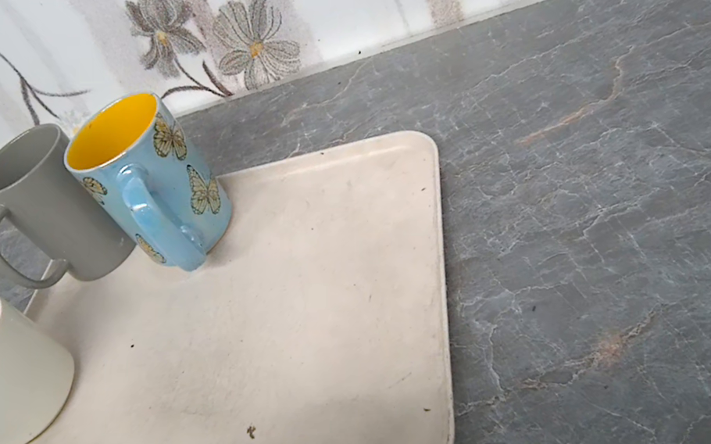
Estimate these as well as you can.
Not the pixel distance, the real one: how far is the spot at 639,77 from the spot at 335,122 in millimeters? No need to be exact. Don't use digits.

two hundred forty-nine millimetres

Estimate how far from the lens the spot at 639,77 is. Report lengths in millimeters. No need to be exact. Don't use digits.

four hundred eight millimetres

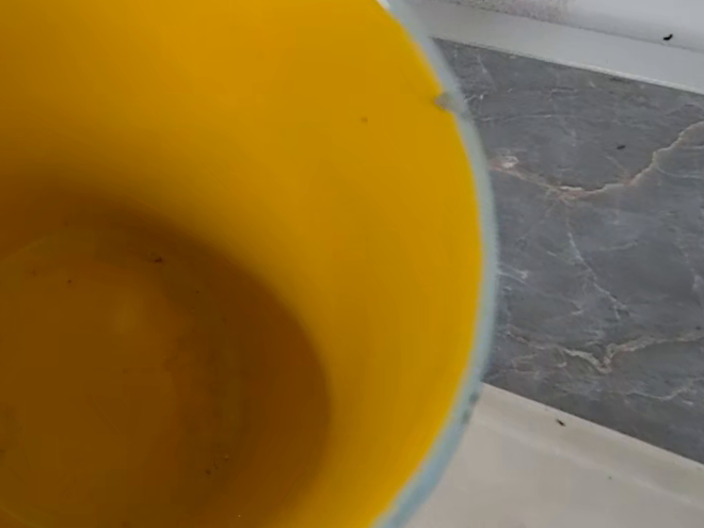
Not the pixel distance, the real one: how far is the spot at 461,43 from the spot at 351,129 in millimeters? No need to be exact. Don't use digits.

two hundred seventy-two millimetres

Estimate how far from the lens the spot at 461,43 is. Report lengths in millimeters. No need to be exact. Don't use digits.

three hundred fifty-four millimetres

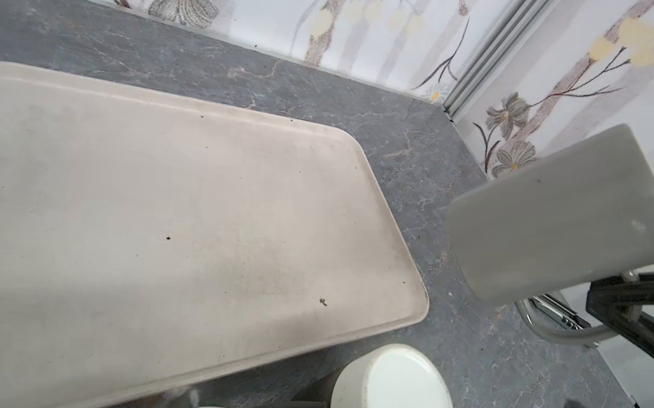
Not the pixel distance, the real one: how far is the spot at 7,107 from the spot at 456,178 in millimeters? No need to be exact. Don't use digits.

five hundred seventy millimetres

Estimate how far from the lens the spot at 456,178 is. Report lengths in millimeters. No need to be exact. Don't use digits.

six hundred twenty-five millimetres

